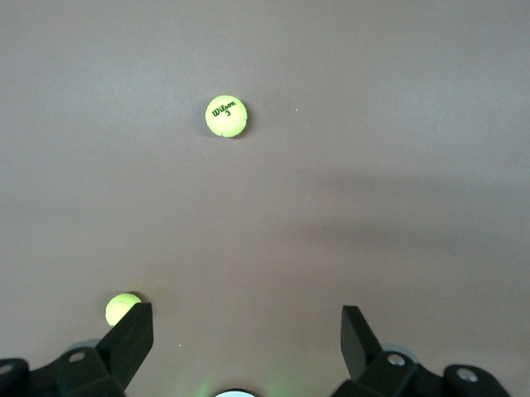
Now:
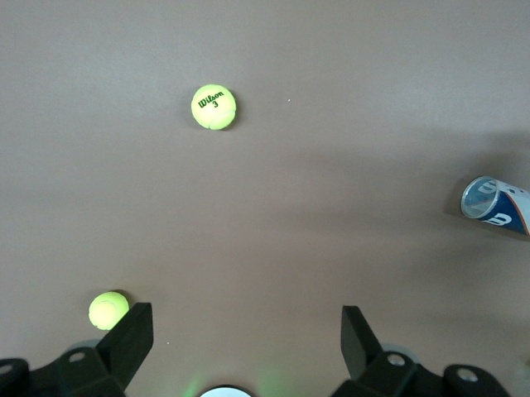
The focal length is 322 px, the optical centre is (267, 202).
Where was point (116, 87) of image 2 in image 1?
[135, 99]
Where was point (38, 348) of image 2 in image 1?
[56, 349]
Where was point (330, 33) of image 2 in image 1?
[335, 46]
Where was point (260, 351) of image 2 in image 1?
[270, 355]
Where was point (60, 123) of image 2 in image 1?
[83, 133]
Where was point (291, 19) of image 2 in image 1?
[299, 34]
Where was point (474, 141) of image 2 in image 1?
[477, 146]
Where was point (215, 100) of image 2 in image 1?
[228, 109]
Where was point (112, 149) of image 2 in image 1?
[130, 156]
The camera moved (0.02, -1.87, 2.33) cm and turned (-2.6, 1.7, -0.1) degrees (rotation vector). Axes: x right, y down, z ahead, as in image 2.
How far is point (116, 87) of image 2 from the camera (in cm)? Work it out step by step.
Same point in image 1: (135, 99)
Lens distortion: small
With the camera's turn undone = (135, 99) rotated by (2.6, -1.7, 0.1) degrees = (122, 81)
Shift in x = 122 - 116 = 6 px, too small to triangulate
Estimated depth ≈ 52.0 cm
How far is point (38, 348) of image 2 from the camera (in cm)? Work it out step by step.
Same point in image 1: (56, 349)
Lens distortion: small
With the camera's turn undone = (56, 349) rotated by (2.6, -1.7, 0.1) degrees = (46, 334)
Shift in y = 334 - 348 = -14 px
Pixels from centre = 334 - 202 = 132 px
Depth = (focal length · move down - pixels from centre · move ahead) / shift = (322 · (-1.87) - 132 · 2.33) / (-14) = (-602.14 - 307.56) / (-14) = -909.7 / (-14) = 65.0 cm
